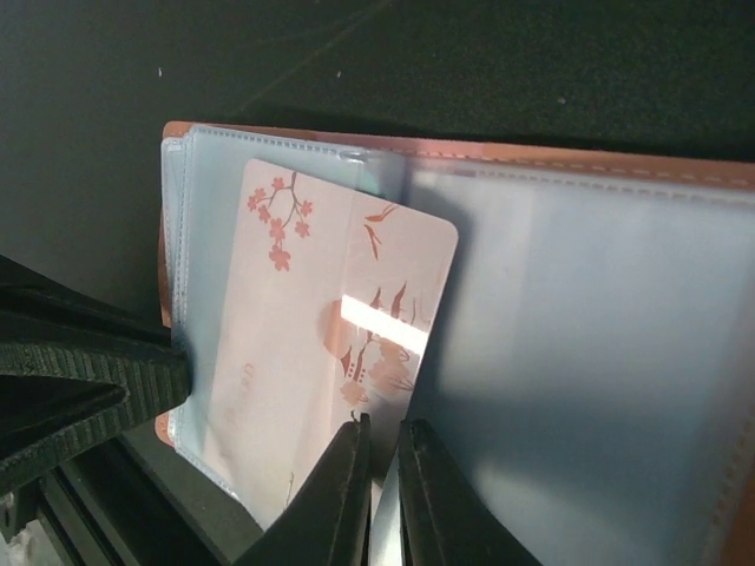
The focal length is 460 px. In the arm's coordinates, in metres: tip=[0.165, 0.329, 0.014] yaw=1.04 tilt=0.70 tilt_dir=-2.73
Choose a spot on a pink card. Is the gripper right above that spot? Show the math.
Pink card: pixel (339, 270)
Spot straight below the gripper: (386, 445)
Error right in the image ≈ -0.007 m
Error up in the image ≈ 0.036 m
Image right, in the arm's axes = (cos(yaw), sin(yaw)) = (cos(1.04), sin(1.04)) = (0.506, 0.862)
Image up, in the arm's axes = (-sin(yaw), cos(yaw)) = (-0.862, 0.506)
Move = error right × image right + error up × image up = -0.007 × (0.506, 0.862) + 0.036 × (-0.862, 0.506) = (-0.035, 0.012) m
Goal = tip + move = (0.165, 0.329) + (-0.035, 0.012) = (0.130, 0.341) m
Distance to move = √((-0.035)² + 0.012²) = 0.037 m
Lined up (within 0.02 m)? 0.037 ≥ 0.02, so no
